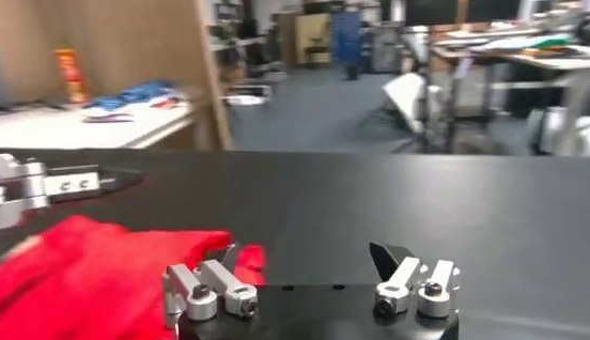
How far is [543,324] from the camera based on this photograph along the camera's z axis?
280 mm

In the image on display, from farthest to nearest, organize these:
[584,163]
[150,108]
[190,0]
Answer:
1. [190,0]
2. [150,108]
3. [584,163]

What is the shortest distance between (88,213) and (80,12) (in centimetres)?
129.2

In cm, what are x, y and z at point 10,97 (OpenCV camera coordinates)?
(-127.5, -32.3, 153.3)

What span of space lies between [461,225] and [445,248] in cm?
5.4

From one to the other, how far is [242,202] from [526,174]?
0.41 metres

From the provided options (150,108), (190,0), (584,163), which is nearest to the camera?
(584,163)

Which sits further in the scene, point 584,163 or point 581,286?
point 584,163

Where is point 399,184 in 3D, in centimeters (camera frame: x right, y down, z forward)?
(15.1, 2.1, 51.3)

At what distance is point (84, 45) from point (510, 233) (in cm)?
166.7

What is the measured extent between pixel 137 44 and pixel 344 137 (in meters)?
2.12

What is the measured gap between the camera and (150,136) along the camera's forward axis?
1.03m

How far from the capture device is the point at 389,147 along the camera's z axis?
9.625ft

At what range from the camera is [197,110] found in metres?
1.30

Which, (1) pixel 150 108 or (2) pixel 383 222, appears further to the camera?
(1) pixel 150 108

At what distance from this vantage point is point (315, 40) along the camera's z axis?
664.4 centimetres

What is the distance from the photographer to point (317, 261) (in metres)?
0.37

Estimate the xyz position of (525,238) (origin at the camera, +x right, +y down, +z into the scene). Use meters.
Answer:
(0.248, 0.074, 0.381)

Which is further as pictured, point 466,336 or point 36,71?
point 36,71

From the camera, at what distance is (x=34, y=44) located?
64.73 inches

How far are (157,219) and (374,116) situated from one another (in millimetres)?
3585

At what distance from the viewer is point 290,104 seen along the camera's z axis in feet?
14.93

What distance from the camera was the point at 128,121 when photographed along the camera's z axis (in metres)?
1.02
